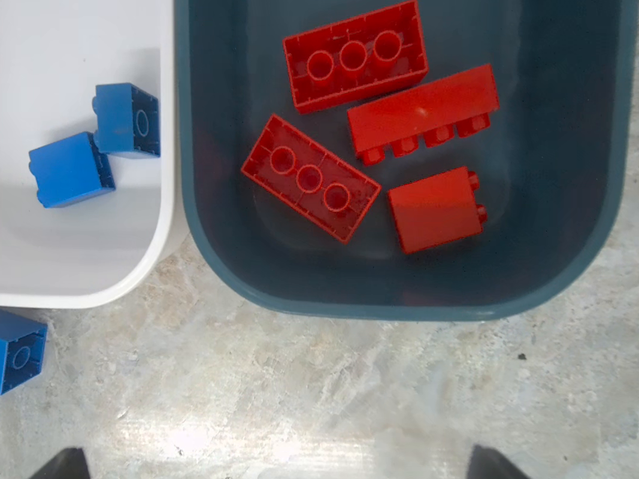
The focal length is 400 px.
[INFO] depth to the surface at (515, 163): 211 mm.
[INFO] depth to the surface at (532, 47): 202 mm.
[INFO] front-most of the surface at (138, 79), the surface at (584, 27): The surface at (584, 27).
